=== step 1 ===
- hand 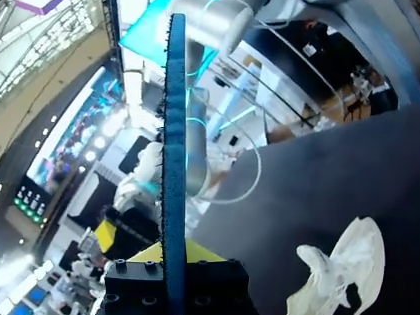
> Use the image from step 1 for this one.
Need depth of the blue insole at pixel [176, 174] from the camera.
0.07m
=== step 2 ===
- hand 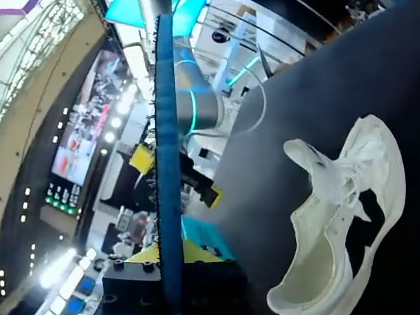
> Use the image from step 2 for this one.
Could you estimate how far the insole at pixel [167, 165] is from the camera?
0.07m
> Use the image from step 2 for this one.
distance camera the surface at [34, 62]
3.60m
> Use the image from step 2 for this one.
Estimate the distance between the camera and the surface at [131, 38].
4.44m
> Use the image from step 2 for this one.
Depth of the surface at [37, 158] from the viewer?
4.63m
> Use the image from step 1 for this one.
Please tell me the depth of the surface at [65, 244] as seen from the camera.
5.04m
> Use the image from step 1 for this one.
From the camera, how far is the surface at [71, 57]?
4.47m
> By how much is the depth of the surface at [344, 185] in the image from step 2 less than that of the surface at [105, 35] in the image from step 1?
4.78m
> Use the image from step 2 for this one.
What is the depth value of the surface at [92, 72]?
5.52m
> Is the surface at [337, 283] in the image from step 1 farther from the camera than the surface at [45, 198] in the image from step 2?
No
